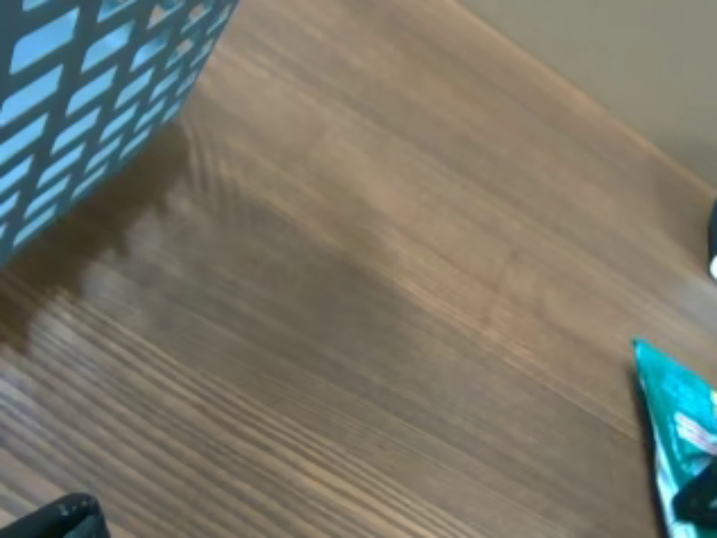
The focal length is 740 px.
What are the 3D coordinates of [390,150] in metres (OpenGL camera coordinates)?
(0.026, 0.089, -0.554)

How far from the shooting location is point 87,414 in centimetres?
35.6

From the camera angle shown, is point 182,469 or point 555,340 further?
point 555,340

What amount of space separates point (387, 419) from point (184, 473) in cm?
11.5

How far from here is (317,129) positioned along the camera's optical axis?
20.96 inches

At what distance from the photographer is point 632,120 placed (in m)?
0.746

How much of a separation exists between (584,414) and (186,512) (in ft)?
0.874

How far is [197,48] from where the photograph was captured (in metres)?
0.390

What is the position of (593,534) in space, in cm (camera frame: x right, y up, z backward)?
(14.3, -16.2, -42.8)

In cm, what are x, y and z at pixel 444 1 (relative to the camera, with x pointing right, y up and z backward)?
(8.6, 26.4, -71.9)

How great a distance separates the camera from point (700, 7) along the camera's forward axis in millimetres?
646

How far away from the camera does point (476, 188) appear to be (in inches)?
22.49

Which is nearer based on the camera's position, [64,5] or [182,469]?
[64,5]

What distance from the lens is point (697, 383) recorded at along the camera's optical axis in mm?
528

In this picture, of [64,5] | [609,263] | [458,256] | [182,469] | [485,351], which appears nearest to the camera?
[64,5]

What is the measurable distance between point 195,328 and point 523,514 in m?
0.212

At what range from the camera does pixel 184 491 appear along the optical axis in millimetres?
351

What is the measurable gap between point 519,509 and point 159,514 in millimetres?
198

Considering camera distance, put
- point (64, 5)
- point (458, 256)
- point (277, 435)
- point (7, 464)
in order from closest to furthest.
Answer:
point (64, 5), point (7, 464), point (277, 435), point (458, 256)

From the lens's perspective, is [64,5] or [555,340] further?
[555,340]

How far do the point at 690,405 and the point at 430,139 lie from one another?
0.933ft

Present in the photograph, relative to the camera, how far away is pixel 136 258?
0.413 meters

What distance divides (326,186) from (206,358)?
0.522 ft
